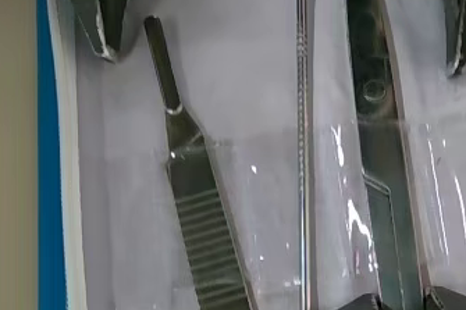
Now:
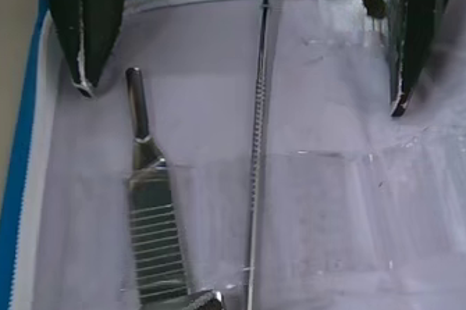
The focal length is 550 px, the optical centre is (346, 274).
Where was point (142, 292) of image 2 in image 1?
[198, 292]
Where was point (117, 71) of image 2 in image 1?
[137, 24]
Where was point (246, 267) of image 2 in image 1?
[300, 260]
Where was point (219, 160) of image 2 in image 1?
[261, 133]
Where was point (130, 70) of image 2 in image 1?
[149, 19]
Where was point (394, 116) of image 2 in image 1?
[453, 75]
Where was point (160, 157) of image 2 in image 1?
[197, 132]
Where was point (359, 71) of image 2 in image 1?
[412, 11]
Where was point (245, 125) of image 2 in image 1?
[287, 88]
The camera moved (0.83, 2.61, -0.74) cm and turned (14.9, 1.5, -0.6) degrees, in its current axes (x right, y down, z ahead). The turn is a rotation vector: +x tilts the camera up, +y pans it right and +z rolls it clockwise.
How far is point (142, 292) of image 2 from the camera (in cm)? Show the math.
Same point in image 1: (198, 292)
Lens distortion: small
Corrected for the turn = (198, 292) rotated by (-14.9, -1.5, 0.6) degrees = (175, 439)
Disparity in y = 439 - 292 = 147 px
Pixels from centre = 439 - 274 = 165 px
Depth = (focal length × move down - pixels from centre × move ahead) / disparity = (550 × 2.61 - 165 × (-0.74)) / 147 = (1435.5 - (-122.1)) / 147 = 1557.6 / 147 = 10.6 cm
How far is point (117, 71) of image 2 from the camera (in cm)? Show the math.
Same point in image 1: (137, 24)
Lens distortion: small
Corrected for the turn = (137, 24) rotated by (-14.9, -1.5, 0.6) degrees = (139, 178)
Disparity in y = 178 - 71 = 107 px
Pixels from centre = 178 - 274 = -96 px
Depth = (focal length × move down - pixels from centre × move ahead) / disparity = (550 × 2.61 - (-96) × (-0.74)) / 107 = (1435.5 - 71.04) / 107 = 1364.46 / 107 = 12.8 cm
